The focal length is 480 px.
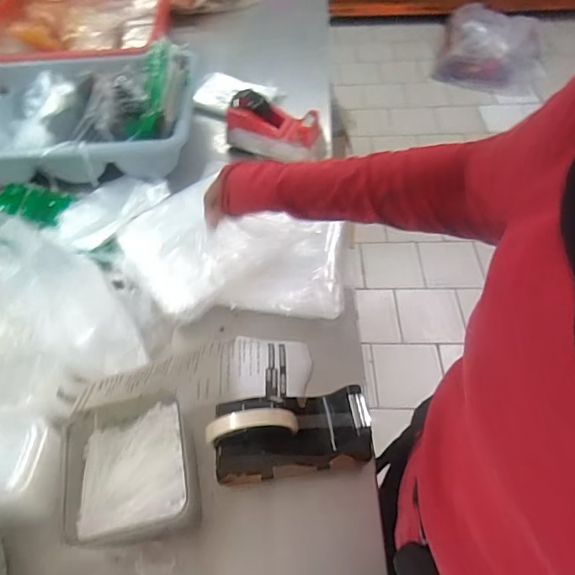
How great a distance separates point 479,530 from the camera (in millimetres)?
315

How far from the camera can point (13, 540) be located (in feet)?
1.599

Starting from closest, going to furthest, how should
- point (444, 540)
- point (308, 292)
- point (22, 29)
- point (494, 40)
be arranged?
point (444, 540) < point (308, 292) < point (22, 29) < point (494, 40)

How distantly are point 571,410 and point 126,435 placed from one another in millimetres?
412

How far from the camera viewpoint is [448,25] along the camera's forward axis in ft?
8.111

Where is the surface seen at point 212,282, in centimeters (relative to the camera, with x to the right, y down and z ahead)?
(-9.8, -0.9, 61.9)

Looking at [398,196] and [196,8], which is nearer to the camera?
[398,196]

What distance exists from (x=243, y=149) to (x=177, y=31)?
19.46 inches

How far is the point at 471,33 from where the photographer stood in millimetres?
2228

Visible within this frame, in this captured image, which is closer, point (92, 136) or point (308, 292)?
point (308, 292)

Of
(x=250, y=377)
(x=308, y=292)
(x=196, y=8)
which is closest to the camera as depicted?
(x=250, y=377)

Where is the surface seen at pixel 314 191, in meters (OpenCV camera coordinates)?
(0.030, -0.111, 0.535)

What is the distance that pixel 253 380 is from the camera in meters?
0.562

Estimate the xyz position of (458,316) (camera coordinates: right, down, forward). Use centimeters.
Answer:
(55.5, 8.3, 160.4)

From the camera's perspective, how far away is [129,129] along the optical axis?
2.412ft

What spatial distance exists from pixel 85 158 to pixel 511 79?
86.77 inches

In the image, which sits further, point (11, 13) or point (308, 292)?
point (11, 13)

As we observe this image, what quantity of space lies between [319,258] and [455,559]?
0.394 metres

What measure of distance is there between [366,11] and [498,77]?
825 millimetres

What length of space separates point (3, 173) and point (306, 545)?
0.709 meters

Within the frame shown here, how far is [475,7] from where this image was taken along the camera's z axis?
224.4 centimetres

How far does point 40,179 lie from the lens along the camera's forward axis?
0.767 meters

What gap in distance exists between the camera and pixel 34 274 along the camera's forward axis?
18.80 inches
